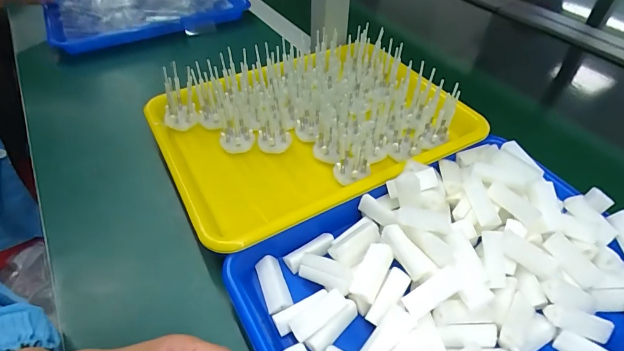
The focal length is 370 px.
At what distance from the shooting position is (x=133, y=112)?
62.6cm

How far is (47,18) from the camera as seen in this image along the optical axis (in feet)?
2.10

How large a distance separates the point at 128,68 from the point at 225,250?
455 mm

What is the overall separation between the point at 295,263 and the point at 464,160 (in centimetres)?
21.4

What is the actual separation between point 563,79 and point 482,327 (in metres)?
1.25

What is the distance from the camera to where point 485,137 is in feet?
1.36

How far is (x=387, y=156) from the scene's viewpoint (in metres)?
0.41

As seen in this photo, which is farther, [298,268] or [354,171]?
[354,171]

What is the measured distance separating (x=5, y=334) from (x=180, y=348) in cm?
12.3

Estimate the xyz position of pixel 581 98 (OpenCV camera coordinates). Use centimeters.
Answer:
(93.9, -26.7, 130.1)

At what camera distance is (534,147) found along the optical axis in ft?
4.80

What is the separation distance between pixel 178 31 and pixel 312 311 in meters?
0.61

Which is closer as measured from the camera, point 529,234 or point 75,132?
point 529,234

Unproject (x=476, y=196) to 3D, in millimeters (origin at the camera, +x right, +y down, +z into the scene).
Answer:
(150, 19, 341)

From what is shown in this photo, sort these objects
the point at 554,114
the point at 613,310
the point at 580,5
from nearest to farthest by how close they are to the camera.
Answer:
the point at 613,310
the point at 554,114
the point at 580,5

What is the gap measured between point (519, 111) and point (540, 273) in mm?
1302

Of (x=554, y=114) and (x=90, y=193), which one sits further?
(x=554, y=114)

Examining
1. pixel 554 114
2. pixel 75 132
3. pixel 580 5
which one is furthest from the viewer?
pixel 580 5

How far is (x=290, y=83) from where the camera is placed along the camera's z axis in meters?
0.50

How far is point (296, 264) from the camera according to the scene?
0.32 meters

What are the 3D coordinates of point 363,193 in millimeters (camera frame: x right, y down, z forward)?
(48, 16, 350)

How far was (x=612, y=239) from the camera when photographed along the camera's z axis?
1.070ft

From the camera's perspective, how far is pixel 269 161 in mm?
420
